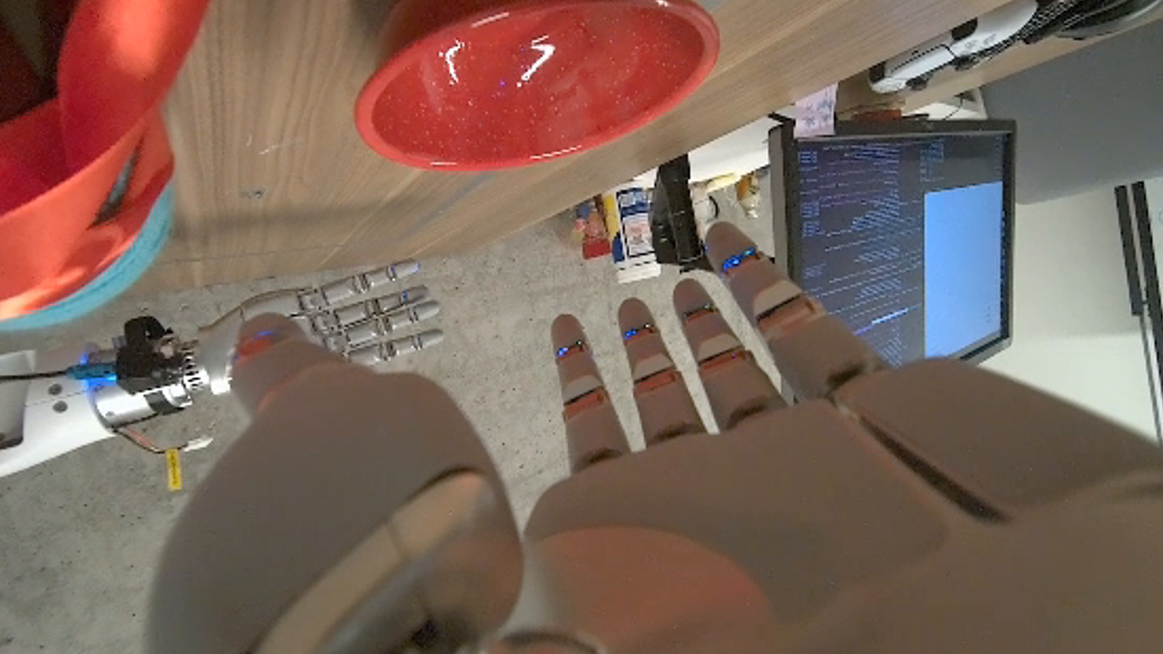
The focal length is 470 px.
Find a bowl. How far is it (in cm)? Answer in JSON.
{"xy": [547, 43], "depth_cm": 24.8}
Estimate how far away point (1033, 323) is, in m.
1.642
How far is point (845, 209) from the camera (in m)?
0.584
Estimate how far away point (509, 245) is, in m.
1.142
